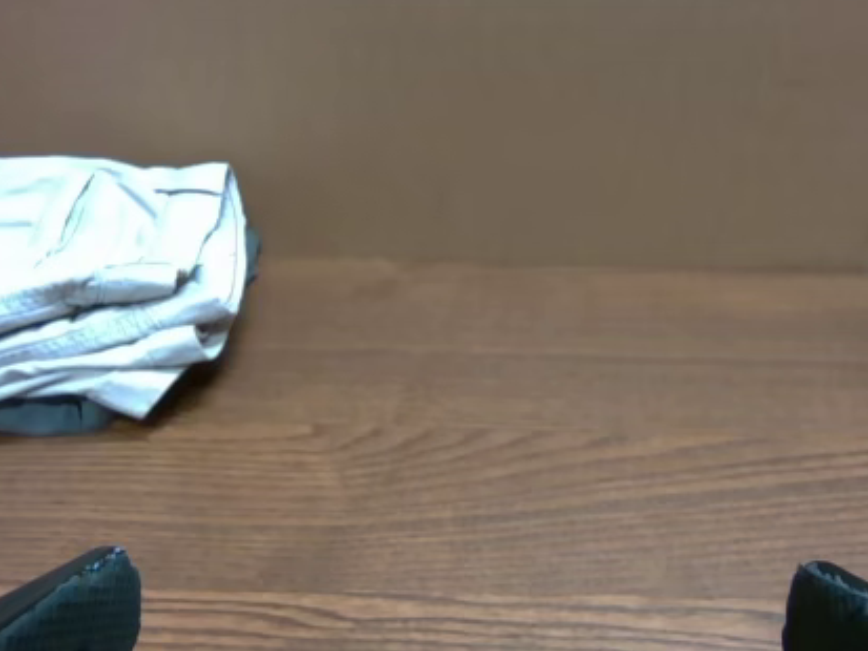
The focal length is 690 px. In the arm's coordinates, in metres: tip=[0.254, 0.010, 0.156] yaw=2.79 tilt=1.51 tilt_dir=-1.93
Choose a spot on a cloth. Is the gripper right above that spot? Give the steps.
Cloth: at (32, 280)
Spot straight below the gripper: below the image
Error right in the image ≈ -0.237 m
Error up in the image ≈ 0.281 m
Image right, in the arm's axes = (cos(yaw), sin(yaw)) = (cos(2.79), sin(2.79)) = (-0.939, 0.344)
Image up, in the arm's axes = (-sin(yaw), cos(yaw)) = (-0.344, -0.939)
Move = error right × image right + error up × image up = -0.237 × (-0.939, 0.344) + 0.281 × (-0.344, -0.939) = (0.126, -0.345) m
Target = tip + move = (0.254, 0.010) + (0.126, -0.345) = (0.380, -0.335) m
Distance to move = √(0.126² + (-0.345)²) = 0.367 m
Lined up (within 0.02 m)? 0.367 ≥ 0.02, so no
